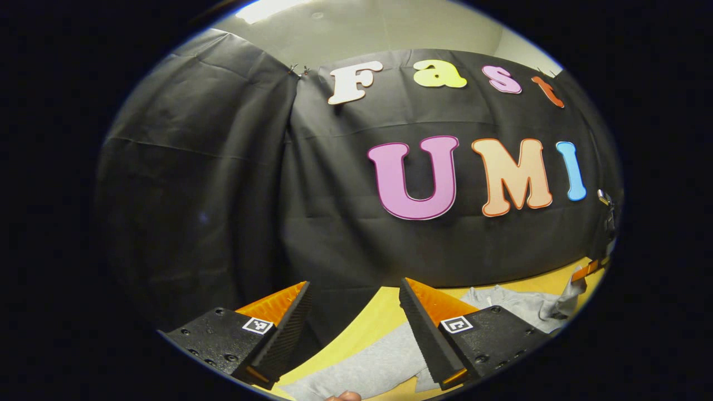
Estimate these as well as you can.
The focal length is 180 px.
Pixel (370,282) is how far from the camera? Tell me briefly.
The depth of pixel (370,282) is 0.650 metres.
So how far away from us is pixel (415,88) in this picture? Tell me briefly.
From the viewpoint of this photo, pixel (415,88) is 0.572 metres away.
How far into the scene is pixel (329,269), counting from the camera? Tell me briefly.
The camera is separated from pixel (329,269) by 0.665 metres.
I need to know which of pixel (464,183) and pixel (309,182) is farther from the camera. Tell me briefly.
Out of pixel (464,183) and pixel (309,182), the one further from the camera is pixel (309,182).
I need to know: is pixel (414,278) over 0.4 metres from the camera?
Yes.
